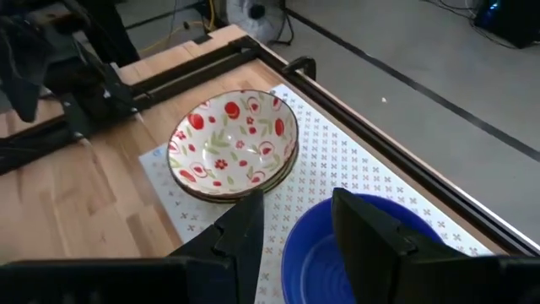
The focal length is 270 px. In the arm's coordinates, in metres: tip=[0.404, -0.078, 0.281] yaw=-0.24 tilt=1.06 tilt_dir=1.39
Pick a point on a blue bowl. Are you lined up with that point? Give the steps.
Blue bowl: pixel (318, 260)
Spot straight below the gripper: (306, 288)
Gap right in the picture ≈ 0.012 m
Gap up in the picture ≈ 0.023 m
Picture right, in the arm's axes = (cos(yaw), sin(yaw)) = (cos(-0.24), sin(-0.24)) = (0.971, -0.238)
Picture up, in the arm's axes = (-sin(yaw), cos(yaw)) = (0.238, 0.971)
Move = gap right × picture right + gap up × picture up = 0.012 × (0.971, -0.238) + 0.023 × (0.238, 0.971) = (0.017, 0.019) m
Goal = tip + move = (0.404, -0.078) + (0.017, 0.019) = (0.421, -0.059) m
Distance to move = √(0.017² + 0.019²) = 0.025 m
Lined up (within 0.02 m)? 0.025 ≥ 0.02, so no
